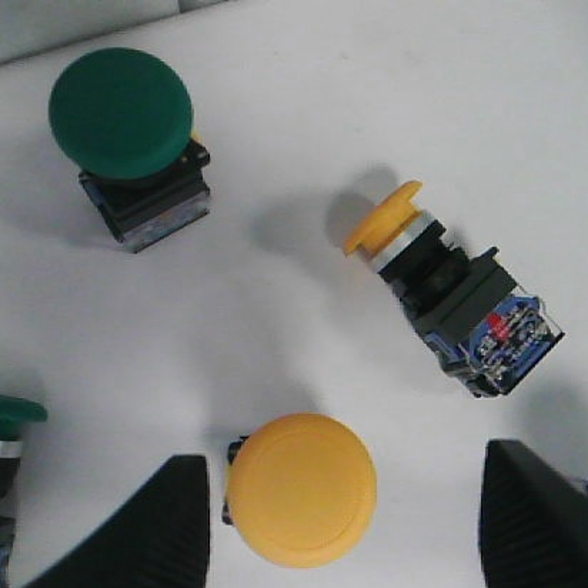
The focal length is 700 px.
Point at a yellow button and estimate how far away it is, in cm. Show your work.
Position in the image: (303, 488)
Opposite edges: (301, 414), (301, 567)
Size in the image = 567 - 414 = 153 px
Physical size ≈ 3.8 cm
Depth = focal length × physical size / size in the image = 700 × 3.8 / 153 = 17.4 cm
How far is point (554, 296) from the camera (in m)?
0.281
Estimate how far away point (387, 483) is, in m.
0.258
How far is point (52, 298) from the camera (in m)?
0.251
